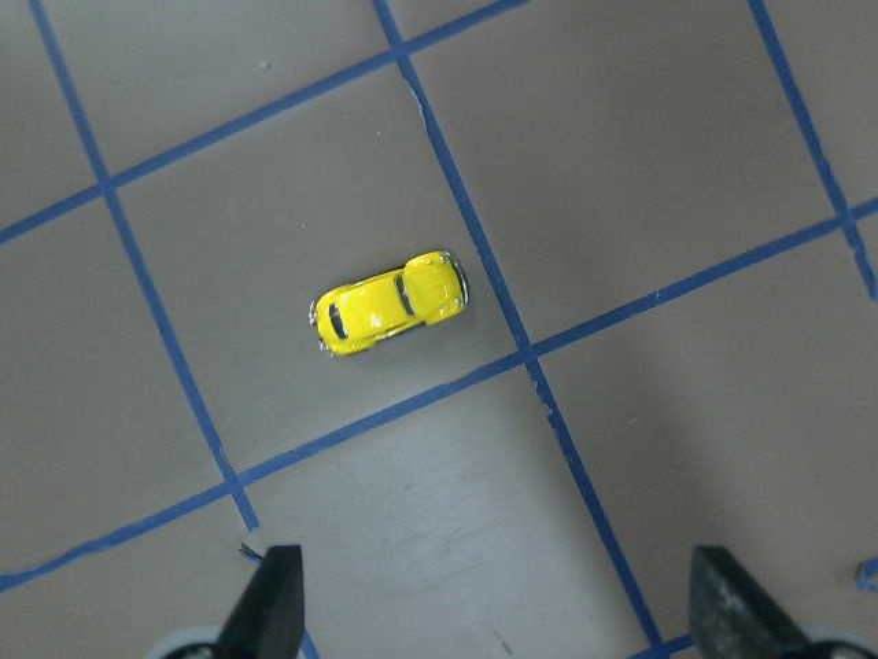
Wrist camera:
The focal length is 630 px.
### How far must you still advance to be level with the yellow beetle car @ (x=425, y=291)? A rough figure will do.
24 cm

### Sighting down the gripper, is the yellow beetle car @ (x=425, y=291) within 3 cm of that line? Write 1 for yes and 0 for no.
0

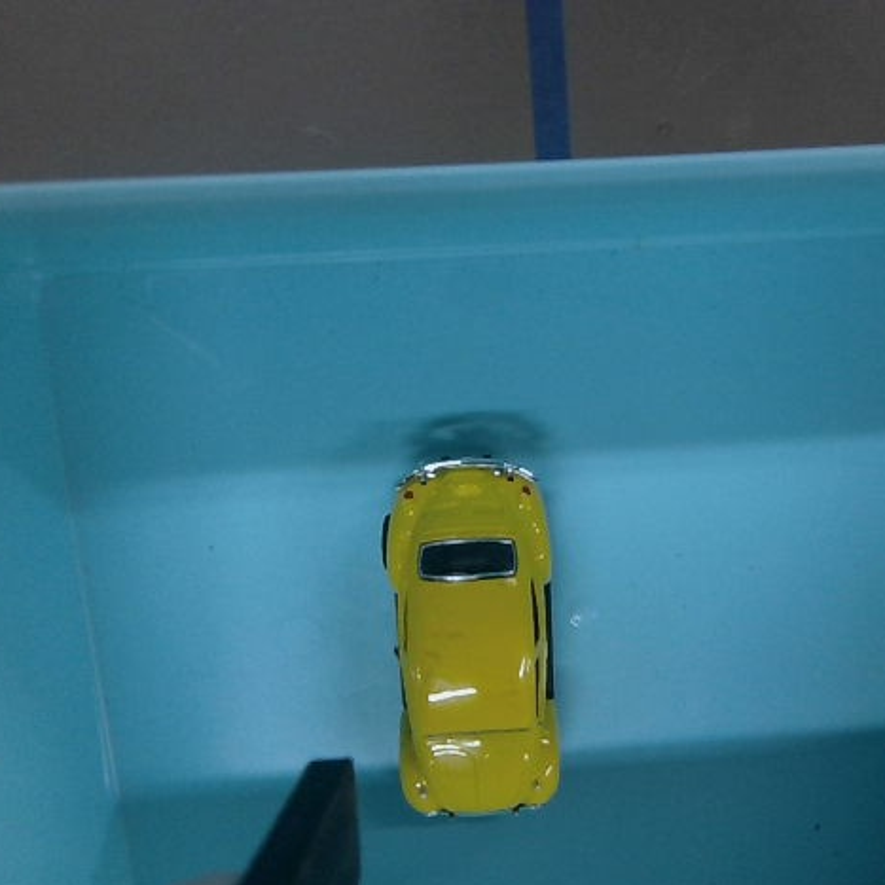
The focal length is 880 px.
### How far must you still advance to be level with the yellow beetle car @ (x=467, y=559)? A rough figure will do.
7 cm

